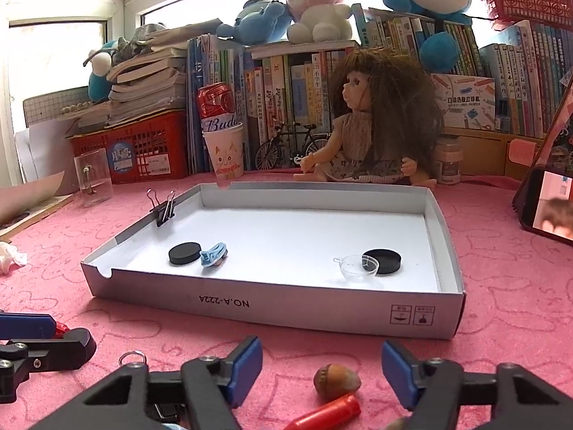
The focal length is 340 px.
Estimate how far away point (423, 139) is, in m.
0.45
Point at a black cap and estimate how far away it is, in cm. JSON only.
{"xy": [388, 262], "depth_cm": 28.0}
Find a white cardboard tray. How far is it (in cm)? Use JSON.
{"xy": [283, 302], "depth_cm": 20.8}
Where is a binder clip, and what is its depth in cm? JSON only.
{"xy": [162, 211], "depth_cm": 34.8}
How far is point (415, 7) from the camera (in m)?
0.49
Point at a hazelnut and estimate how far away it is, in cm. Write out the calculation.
Position in the image: (336, 380)
Edges: (315, 388), (357, 373)
Apparent size = √((357 - 315)² + (388 - 373)²) = 45 px
True size ≈ 2.3 cm
Distance from the camera = focal length × true size / apparent size = 340 × 2.3 / 45 = 17.4 cm
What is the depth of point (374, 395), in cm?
16.9
